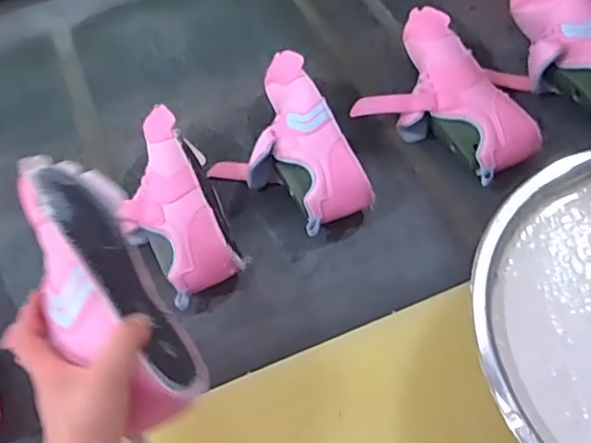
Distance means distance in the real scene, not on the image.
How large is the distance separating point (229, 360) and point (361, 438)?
0.156m

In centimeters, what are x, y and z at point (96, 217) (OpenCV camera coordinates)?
(-15.8, -0.3, 45.5)

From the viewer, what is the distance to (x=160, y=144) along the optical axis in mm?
648

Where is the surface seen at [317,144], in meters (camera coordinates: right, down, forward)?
(0.023, -0.084, 0.634)

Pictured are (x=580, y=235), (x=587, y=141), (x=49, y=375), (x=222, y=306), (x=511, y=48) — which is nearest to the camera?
(x=49, y=375)

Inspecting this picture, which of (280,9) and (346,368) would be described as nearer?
(346,368)

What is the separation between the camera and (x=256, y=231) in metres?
0.665

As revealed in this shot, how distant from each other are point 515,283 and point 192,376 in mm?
262

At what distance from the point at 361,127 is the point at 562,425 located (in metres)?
0.419

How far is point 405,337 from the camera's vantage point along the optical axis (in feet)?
1.693

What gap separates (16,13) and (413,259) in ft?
2.436

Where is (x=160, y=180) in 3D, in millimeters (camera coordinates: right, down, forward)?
(-147, -44, 626)

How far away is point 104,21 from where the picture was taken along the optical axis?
2.933 ft

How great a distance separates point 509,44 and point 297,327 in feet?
1.642

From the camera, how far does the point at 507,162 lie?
653 mm

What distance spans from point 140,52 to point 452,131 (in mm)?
468

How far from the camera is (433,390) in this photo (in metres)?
0.502

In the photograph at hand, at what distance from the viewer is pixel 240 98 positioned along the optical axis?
77.7 cm

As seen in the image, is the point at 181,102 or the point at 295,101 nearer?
the point at 295,101

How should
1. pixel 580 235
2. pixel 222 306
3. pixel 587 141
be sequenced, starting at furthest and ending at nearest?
pixel 587 141, pixel 222 306, pixel 580 235

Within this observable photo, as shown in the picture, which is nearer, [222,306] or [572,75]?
[222,306]

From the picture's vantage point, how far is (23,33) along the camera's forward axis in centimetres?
88.7

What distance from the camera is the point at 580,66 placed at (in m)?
0.714
